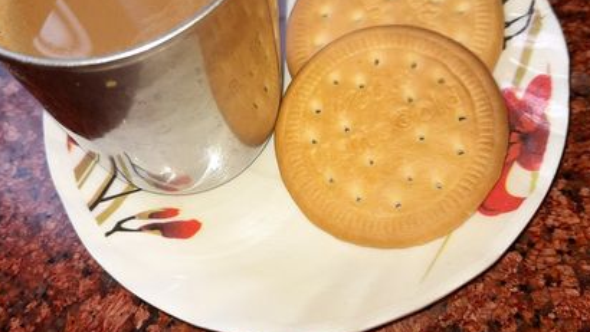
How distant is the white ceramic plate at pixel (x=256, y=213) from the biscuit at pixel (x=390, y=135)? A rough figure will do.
43 mm
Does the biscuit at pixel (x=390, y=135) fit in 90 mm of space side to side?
Yes
